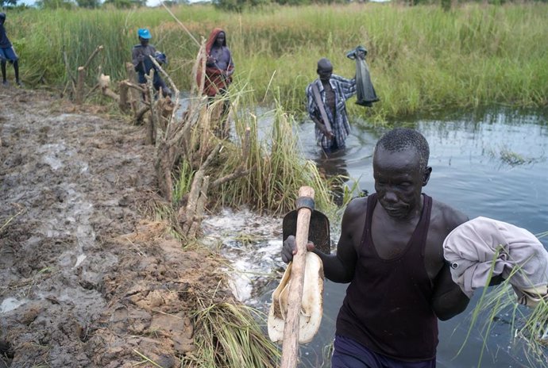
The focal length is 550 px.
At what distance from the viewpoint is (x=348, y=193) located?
18.1ft

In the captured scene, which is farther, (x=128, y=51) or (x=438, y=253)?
(x=128, y=51)

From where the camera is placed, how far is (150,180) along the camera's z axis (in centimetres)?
507

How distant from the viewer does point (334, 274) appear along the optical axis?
87.0 inches

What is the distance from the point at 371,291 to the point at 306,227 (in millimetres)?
343

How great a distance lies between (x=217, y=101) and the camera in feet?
16.9

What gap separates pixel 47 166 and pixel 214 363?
331cm

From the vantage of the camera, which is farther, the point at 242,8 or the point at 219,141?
the point at 242,8

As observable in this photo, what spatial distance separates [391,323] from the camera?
2.05 metres

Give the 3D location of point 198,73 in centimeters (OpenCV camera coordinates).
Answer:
(-114, -168, 831)

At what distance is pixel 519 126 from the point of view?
853 cm

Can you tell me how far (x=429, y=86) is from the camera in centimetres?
983

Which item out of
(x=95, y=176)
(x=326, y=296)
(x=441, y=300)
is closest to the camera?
(x=441, y=300)

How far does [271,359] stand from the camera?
3064 mm

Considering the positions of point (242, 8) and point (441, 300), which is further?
point (242, 8)

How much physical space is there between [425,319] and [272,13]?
590 inches

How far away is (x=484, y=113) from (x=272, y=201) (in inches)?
226

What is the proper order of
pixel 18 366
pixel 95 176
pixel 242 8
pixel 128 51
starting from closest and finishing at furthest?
pixel 18 366, pixel 95 176, pixel 128 51, pixel 242 8

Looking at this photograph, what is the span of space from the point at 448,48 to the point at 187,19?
710cm

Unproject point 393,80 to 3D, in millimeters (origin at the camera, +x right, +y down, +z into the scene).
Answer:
(2160, -1873, 9914)

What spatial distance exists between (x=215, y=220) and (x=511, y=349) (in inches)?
105

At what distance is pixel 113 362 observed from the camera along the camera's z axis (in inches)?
101

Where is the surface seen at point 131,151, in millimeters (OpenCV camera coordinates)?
(-1529, -354, 5883)
